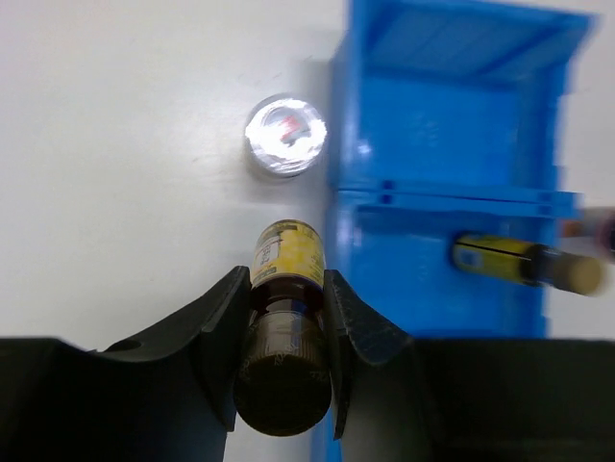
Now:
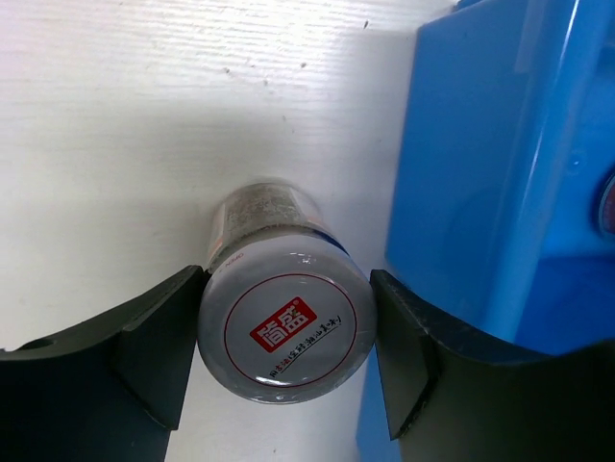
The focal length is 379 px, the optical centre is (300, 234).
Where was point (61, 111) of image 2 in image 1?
[157, 90]
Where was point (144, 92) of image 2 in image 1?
[199, 83]
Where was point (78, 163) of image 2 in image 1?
[161, 116]
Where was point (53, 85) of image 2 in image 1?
[156, 78]
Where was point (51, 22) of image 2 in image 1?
[161, 51]
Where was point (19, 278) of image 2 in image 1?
[117, 179]
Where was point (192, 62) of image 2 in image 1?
[224, 70]
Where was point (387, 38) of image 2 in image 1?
[320, 64]
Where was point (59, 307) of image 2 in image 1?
[134, 200]
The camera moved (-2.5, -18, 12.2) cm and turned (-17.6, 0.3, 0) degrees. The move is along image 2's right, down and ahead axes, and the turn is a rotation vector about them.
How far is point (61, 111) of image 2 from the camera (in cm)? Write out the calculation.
In image 1: (157, 90)
Lens distortion: small
Corrected for the turn = (157, 90) rotated by (17.6, -0.3, 0) degrees = (127, -67)
Disparity in y = -67 − 111 = -178 px
Pixels from centre = -67 − 234 = -301 px
Depth = (focal length × move down − pixels from centre × move ahead) / disparity = (379 × (-18) − (-301) × 12.2) / (-178) = (-6822 − (-3672.2)) / (-178) = -3149.8 / (-178) = 17.7 cm
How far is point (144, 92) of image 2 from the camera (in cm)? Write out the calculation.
In image 1: (199, 83)
Lens distortion: small
Corrected for the turn = (199, 83) rotated by (17.6, -0.3, 0) degrees = (176, -77)
Disparity in y = -77 − 92 = -169 px
Pixels from centre = -77 − 234 = -311 px
Depth = (focal length × move down − pixels from centre × move ahead) / disparity = (379 × (-18) − (-311) × 12.2) / (-169) = (-6822 − (-3794.2)) / (-169) = -3027.8 / (-169) = 17.9 cm
